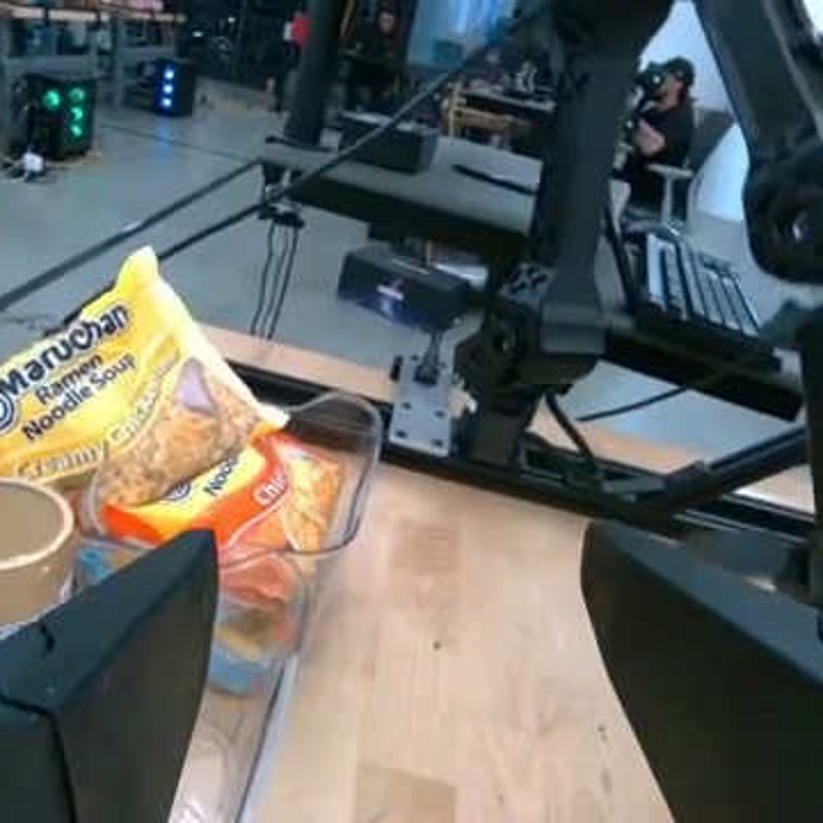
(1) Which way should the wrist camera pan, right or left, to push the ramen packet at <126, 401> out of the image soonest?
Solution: right
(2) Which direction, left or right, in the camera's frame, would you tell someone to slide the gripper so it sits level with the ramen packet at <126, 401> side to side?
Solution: left
